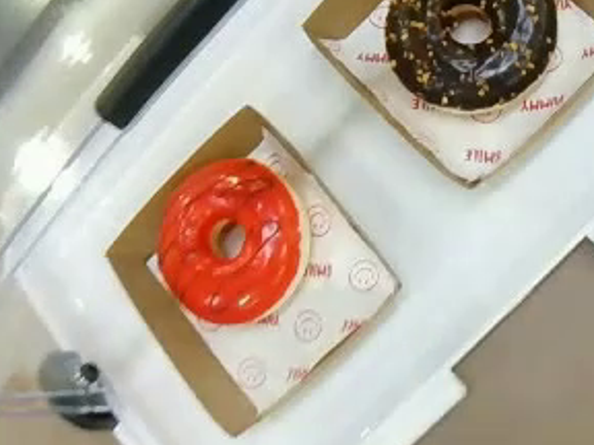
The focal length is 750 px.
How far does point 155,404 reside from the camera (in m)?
0.397

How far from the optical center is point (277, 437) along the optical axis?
382 millimetres

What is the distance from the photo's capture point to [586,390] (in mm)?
364

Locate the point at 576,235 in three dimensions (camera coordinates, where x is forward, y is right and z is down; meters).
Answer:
(0.371, 0.145, 0.006)

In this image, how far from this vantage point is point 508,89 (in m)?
0.380

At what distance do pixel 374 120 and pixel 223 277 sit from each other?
11.7 centimetres

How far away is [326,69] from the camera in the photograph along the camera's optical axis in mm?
419

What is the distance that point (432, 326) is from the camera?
38.0 cm

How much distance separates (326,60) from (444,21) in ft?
0.230

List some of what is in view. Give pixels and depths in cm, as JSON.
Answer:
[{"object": "red donut", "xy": [229, 237], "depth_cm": 39.8}]

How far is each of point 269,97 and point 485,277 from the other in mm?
157

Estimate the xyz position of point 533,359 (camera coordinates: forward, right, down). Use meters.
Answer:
(0.372, 0.123, 0.071)

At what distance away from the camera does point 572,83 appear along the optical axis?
386 millimetres

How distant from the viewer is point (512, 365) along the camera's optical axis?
0.374m

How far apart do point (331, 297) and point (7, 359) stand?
19.8 centimetres
